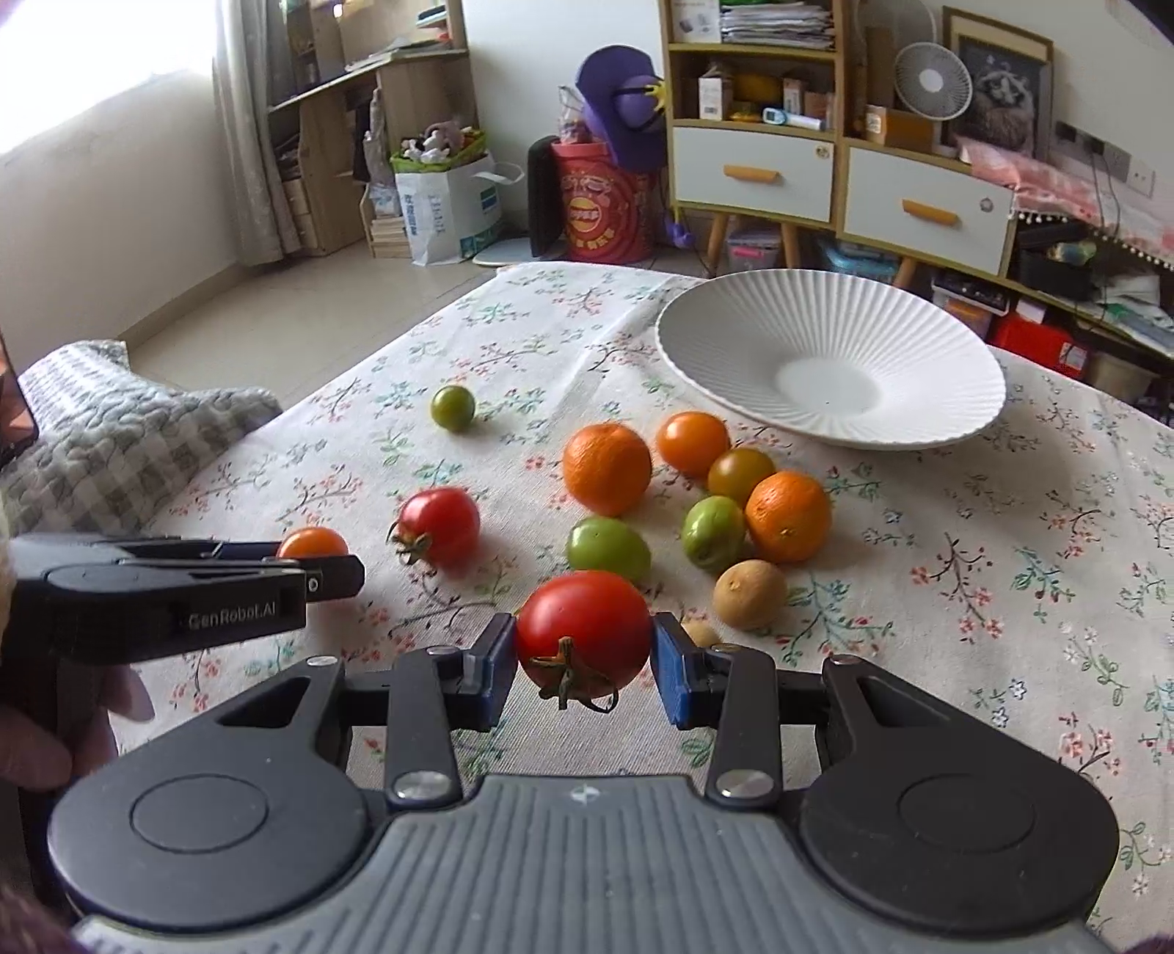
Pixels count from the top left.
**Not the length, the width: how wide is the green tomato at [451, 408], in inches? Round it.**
1 inch.

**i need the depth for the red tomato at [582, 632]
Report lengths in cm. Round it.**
12 centimetres.

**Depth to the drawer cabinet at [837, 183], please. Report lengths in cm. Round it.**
91 centimetres.

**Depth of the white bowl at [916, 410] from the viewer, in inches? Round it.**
10 inches.

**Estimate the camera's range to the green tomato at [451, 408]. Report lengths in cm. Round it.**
31 centimetres.

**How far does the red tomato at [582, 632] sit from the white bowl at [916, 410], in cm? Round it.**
25 centimetres.

